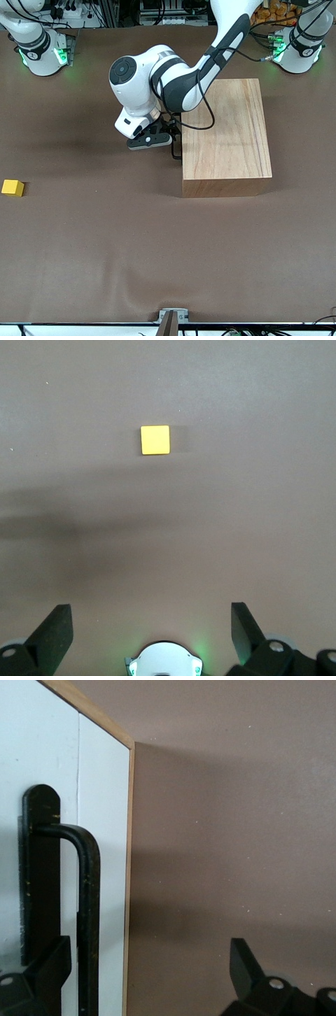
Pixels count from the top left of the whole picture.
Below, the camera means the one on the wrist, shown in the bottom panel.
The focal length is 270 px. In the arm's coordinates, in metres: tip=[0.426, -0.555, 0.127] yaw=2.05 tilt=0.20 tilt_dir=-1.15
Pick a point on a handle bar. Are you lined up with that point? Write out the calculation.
Handle bar: pixel (87, 911)
Spot straight below the gripper: (183, 897)
Offset right in the image ≈ -0.025 m
Offset up in the image ≈ 0.033 m (as if seen from straight overhead; perspective puts the point's pixel below the landing spot)
Image right, in the arm's axes = (cos(yaw), sin(yaw)) = (cos(2.05), sin(2.05)) = (-0.461, 0.887)
Image up, in the arm's axes = (-sin(yaw), cos(yaw)) = (-0.887, -0.461)
Move = offset right × image right + offset up × image up = -0.025 × (-0.461, 0.887) + 0.033 × (-0.887, -0.461) = (-0.018, -0.037) m
Goal = tip + move = (0.426, -0.555) + (-0.018, -0.037) = (0.408, -0.592) m
Distance to move = √((-0.018)² + (-0.037)²) = 0.041 m
Lined up (within 0.02 m)? 0.041 ≥ 0.02, so no
